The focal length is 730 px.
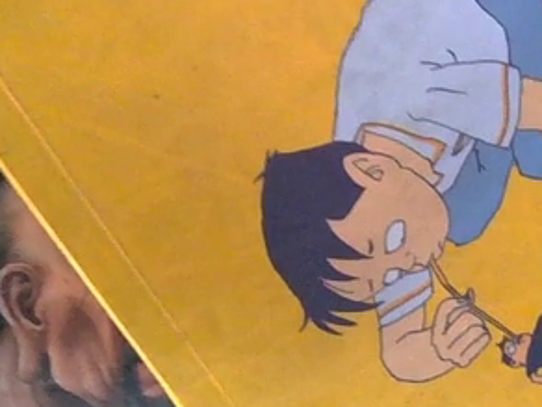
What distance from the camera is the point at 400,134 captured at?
0.13 metres

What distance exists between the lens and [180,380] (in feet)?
0.42

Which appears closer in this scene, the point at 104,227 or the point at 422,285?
the point at 104,227

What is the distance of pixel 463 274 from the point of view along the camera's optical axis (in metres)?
0.14

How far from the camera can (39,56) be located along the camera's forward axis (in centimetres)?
11.1

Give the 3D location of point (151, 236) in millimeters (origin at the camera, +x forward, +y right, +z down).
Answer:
(122, -20, 6)

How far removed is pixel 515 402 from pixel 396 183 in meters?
0.06

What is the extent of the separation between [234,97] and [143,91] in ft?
0.05

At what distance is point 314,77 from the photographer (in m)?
0.13

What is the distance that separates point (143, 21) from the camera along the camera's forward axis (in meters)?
0.12

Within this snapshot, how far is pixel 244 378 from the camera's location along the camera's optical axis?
0.13 metres

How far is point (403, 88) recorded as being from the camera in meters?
0.13

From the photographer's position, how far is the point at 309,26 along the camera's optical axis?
0.12 m

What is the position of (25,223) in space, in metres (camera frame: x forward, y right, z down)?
(0.129, -0.044, 0.004)

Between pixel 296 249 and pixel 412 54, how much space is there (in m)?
0.04

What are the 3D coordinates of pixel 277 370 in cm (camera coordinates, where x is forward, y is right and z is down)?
(13.4, 0.1, 3.0)

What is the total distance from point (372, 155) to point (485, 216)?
2.8 cm

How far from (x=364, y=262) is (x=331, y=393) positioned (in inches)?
1.00

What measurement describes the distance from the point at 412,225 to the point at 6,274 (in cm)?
7.5
